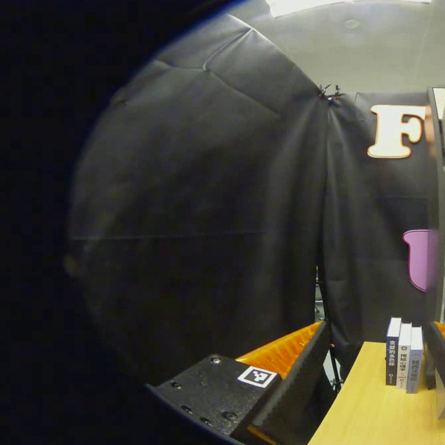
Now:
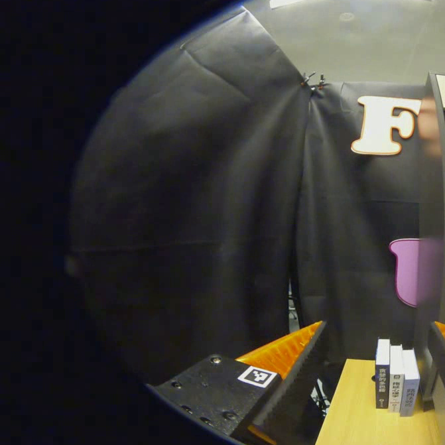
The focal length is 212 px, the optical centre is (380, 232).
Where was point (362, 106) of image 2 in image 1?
[375, 114]
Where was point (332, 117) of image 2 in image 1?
[349, 124]
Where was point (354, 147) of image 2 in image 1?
[370, 152]
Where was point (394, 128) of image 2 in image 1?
[404, 134]
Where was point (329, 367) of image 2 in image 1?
[348, 348]
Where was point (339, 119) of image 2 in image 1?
[356, 126]
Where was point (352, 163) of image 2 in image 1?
[369, 165]
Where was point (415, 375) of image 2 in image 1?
[420, 347]
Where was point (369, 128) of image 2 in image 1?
[382, 135]
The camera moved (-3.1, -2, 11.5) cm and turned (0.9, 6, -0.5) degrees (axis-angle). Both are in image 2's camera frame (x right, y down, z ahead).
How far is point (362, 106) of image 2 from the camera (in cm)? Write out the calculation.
Same point in image 1: (375, 114)
Lens distortion: too large to triangulate
Depth ≈ 68.9 cm
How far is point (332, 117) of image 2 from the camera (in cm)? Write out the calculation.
Same point in image 1: (349, 124)
Lens distortion: too large to triangulate
Depth ≈ 69.4 cm
